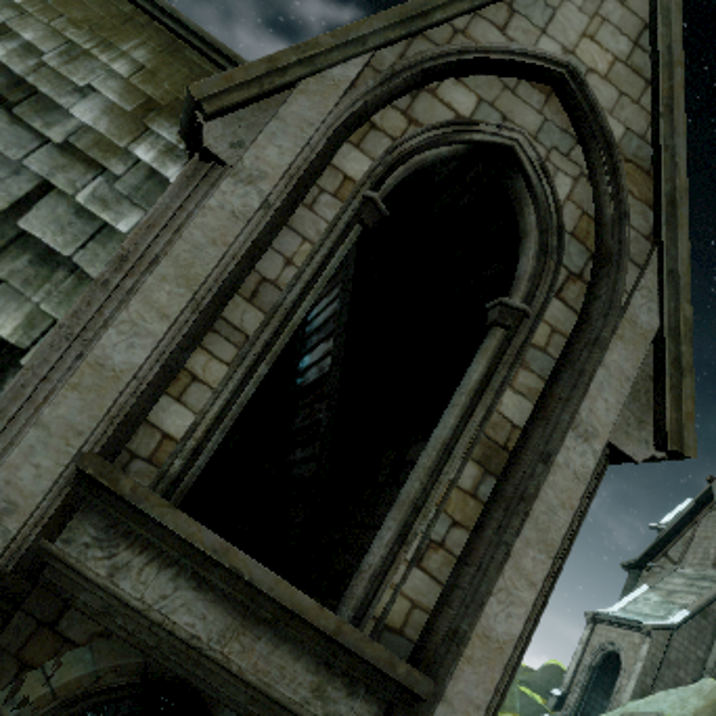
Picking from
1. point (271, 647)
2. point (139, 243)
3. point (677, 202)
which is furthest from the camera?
point (677, 202)

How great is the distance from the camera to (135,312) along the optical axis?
16.3 ft

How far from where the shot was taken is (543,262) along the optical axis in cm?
677

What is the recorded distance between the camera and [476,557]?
571cm

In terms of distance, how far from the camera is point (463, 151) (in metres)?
6.90

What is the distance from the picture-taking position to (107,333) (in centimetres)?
487

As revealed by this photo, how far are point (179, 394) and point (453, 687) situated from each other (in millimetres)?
3089

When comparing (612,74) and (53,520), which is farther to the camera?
(612,74)

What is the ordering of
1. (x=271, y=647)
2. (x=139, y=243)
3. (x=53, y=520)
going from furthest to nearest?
(x=139, y=243) > (x=271, y=647) > (x=53, y=520)

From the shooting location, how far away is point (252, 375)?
5.47 metres

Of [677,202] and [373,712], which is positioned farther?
[677,202]

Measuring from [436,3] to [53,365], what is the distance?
4.91m

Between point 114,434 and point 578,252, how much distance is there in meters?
4.75

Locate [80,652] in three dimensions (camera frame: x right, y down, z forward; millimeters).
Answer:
(-2401, 2532, 5489)

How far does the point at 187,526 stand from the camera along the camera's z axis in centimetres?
481

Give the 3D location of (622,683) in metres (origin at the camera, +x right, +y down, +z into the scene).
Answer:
(12.61, 15.87, 34.40)

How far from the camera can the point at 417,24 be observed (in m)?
6.50

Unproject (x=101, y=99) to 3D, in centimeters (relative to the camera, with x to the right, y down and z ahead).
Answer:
(-324, -324, 807)

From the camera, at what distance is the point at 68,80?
312 inches

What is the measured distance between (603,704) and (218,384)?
129ft

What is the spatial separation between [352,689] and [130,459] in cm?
245

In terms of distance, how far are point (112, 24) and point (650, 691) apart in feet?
119

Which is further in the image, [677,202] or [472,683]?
[677,202]
